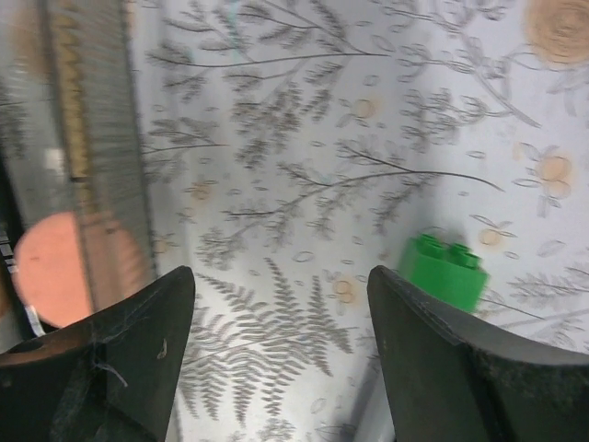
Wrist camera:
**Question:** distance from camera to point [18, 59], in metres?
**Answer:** Roughly 0.216 metres from the viewpoint.

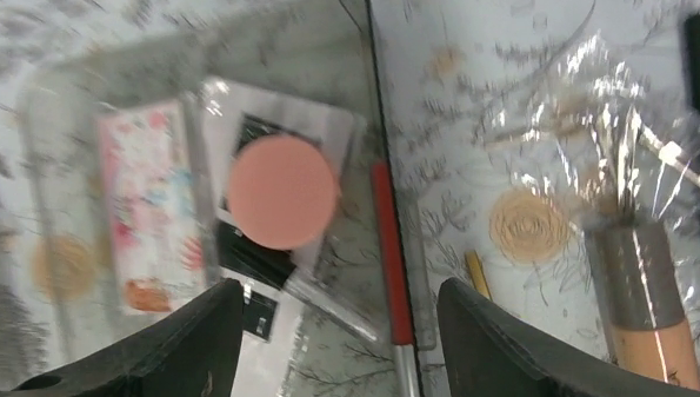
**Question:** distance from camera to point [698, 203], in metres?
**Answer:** Roughly 0.233 metres from the viewpoint.

